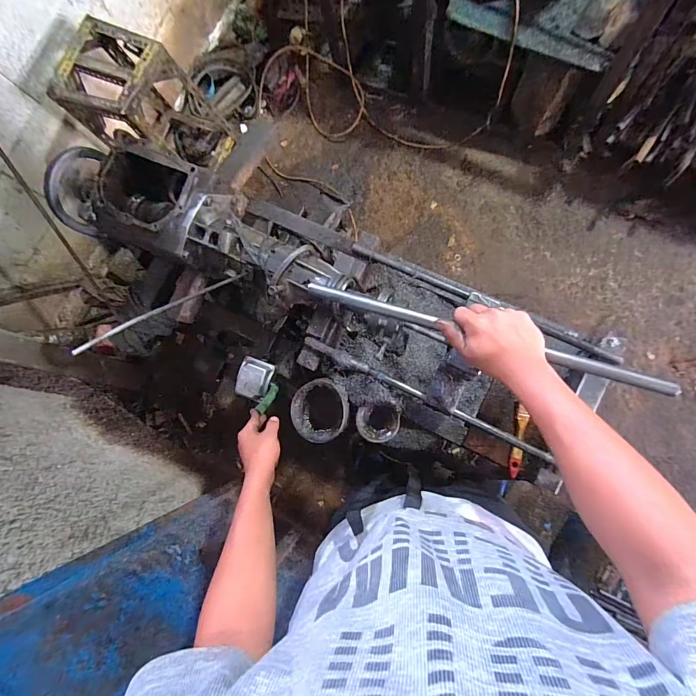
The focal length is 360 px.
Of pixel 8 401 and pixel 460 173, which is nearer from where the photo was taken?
pixel 8 401

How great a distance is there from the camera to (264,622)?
38.7 cm

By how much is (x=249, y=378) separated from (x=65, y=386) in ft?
3.676

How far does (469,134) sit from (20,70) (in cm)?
147.0

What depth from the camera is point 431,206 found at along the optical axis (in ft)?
4.661

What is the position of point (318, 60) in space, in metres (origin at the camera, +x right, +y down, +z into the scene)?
(-0.118, -1.185, 1.544)

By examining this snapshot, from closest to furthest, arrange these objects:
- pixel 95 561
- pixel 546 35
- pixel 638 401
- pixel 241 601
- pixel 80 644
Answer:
pixel 241 601
pixel 80 644
pixel 95 561
pixel 546 35
pixel 638 401

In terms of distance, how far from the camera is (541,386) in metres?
0.390

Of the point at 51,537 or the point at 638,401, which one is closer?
the point at 51,537

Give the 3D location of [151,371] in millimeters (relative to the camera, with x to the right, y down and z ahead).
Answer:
(-809, 100, 1499)

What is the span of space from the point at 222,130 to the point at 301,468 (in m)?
1.398

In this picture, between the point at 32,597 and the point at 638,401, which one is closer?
the point at 32,597

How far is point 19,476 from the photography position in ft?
2.949

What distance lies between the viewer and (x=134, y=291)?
33.48 inches

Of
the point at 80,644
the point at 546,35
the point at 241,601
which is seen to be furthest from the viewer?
the point at 546,35

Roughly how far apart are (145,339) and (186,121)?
1216mm

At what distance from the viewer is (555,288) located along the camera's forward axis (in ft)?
4.377

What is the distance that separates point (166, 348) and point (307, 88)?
4.064 feet

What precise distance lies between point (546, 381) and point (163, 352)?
148.5 centimetres

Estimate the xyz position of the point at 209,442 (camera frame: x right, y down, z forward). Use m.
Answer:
(-0.553, 0.381, 1.435)

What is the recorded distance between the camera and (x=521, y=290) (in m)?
1.342

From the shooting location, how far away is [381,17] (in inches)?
56.66

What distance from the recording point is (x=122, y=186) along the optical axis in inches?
28.97
